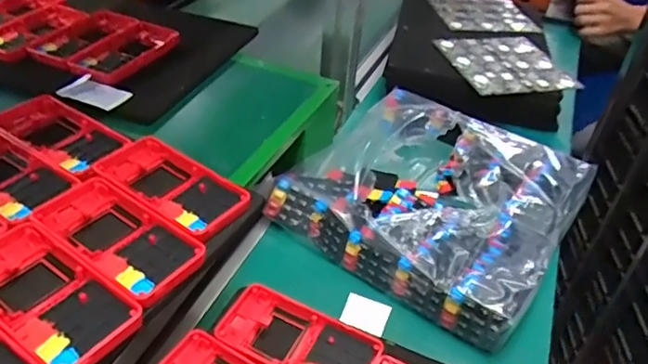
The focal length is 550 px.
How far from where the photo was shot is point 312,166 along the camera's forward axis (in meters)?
0.612

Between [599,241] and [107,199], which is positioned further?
[599,241]

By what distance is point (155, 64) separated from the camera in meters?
0.612

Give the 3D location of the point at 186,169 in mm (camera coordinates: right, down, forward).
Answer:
(-117, -11, 463)

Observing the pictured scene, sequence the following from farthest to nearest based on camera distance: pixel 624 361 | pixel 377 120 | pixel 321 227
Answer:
pixel 624 361
pixel 377 120
pixel 321 227

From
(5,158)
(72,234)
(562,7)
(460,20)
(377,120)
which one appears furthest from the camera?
(562,7)

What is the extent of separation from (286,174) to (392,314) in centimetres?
19.2

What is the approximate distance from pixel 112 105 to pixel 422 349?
384 mm

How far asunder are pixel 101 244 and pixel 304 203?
228mm

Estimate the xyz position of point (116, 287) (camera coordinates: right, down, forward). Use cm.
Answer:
(-13.4, 6.8, 35.2)

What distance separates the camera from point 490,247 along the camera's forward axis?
1.735ft

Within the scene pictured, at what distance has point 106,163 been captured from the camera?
0.452 meters

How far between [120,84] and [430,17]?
570 millimetres

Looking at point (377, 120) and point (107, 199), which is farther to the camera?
point (377, 120)

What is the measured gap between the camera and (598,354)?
0.917 m

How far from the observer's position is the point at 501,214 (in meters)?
0.566

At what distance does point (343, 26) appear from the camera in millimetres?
682

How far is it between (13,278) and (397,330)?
32.0 cm

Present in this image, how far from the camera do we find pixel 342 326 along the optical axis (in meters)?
0.438

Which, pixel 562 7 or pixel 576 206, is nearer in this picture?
pixel 576 206

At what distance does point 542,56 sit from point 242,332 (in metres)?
0.654

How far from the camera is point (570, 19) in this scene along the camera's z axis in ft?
3.614

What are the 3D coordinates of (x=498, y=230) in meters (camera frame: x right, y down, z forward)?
(0.173, 0.049, 0.543)
